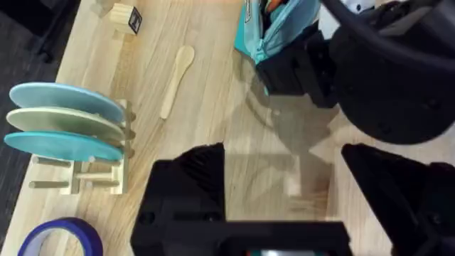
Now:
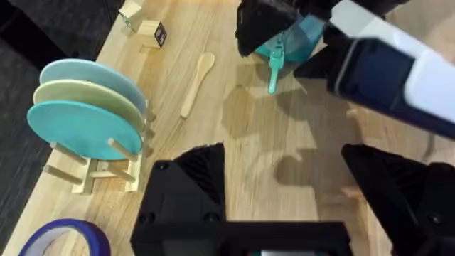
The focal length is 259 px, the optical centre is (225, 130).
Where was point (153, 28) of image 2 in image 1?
[126, 14]
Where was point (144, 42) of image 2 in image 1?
[118, 28]
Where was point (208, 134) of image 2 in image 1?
[188, 136]
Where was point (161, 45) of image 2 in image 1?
[136, 32]
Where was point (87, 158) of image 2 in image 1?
[71, 161]
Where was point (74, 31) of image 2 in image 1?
out of view
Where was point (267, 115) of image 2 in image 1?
[245, 119]
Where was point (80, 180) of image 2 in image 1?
[66, 183]
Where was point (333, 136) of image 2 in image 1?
[305, 143]
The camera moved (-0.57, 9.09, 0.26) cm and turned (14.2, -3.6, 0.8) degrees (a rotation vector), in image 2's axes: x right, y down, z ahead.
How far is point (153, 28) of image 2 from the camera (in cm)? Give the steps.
In image 1: (126, 14)
Lens distortion: small
Corrected for the turn = (126, 14) rotated by (-14.2, 3.6, -0.8) degrees = (150, 87)
Disparity in y = 87 - 28 = 59 px
Pixels from centre = 87 - 130 = -43 px
Depth = (focal length × move down - pixels from centre × move ahead) / disparity = (259 × 9.09 - (-43) × 0.26) / 59 = (2354.31 - (-11.18)) / 59 = 2365.49 / 59 = 40.1 cm
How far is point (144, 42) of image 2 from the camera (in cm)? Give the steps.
In image 1: (118, 28)
Lens distortion: small
Corrected for the turn = (118, 28) rotated by (-14.2, 3.6, -0.8) degrees = (142, 100)
Disparity in y = 100 - 42 = 58 px
Pixels from centre = 100 - 130 = -30 px
Depth = (focal length × move down - pixels from centre × move ahead) / disparity = (259 × 9.09 - (-30) × 0.26) / 58 = (2354.31 - (-7.8)) / 58 = 2362.11 / 58 = 40.7 cm
